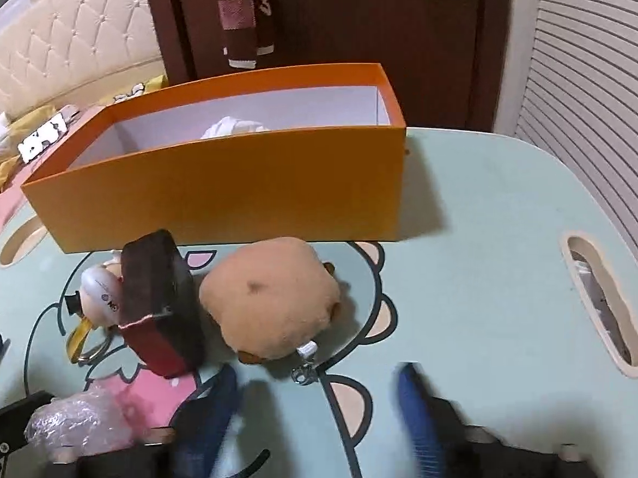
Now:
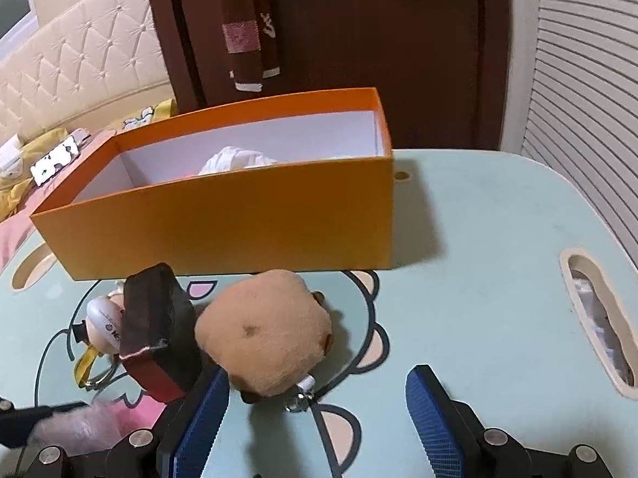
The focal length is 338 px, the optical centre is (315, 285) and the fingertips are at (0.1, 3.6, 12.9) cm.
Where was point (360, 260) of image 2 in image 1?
[365, 231]
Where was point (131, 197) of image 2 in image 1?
[128, 162]
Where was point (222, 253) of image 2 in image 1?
[222, 222]
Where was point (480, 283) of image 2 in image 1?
[484, 258]
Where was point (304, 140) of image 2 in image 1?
[306, 112]
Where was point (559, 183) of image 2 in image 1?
[559, 169]
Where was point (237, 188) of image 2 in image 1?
[239, 153]
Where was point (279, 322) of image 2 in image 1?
[287, 287]
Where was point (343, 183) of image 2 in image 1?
[354, 148]
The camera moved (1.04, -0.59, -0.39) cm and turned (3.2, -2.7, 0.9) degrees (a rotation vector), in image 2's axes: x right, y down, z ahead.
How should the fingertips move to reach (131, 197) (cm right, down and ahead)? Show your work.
Same point in image 1: (128, 162)
Lens distortion: too large to triangulate
Depth ≈ 15.2 cm
Right of the camera ≈ -9.6 cm
Down from the camera ≈ -4.6 cm
Offset = (right, down, depth) - fingertips = (-9.6, -4.6, 15.2) - (0.1, 3.6, 12.9) = (-9.7, -8.2, 2.3) cm
Between the fingers? no
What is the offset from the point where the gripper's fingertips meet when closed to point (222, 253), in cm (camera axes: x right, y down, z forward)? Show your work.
Same point in image 1: (222, 222)
Lens distortion: small
Without the rotation = (222, 222) rotated by (-3.2, 2.7, -0.9) degrees = (239, 243)
Parallax in x = 239 - 222 = 17 px
Pixels from centre = 239 - 315 = -76 px
Depth = (focal length · move right - pixels from centre · move ahead) / parallax = (338 · 1.04 - (-76) · (-0.39)) / 17 = (351.52 - 29.64) / 17 = 321.88 / 17 = 18.9 cm
Right of the camera = (x - centre x) · depth / focal length = (222 - 315) · 18.9 / 338 = -5.2 cm
Down from the camera = (y - centre y) · depth / focal length = (253 - 285) · 18.9 / 338 = -1.8 cm
Offset = (right, down, depth) - fingertips = (-5.2, -1.8, 18.9) - (0.1, 3.6, 12.9) = (-5.3, -5.4, 6.0) cm
Between the fingers? no
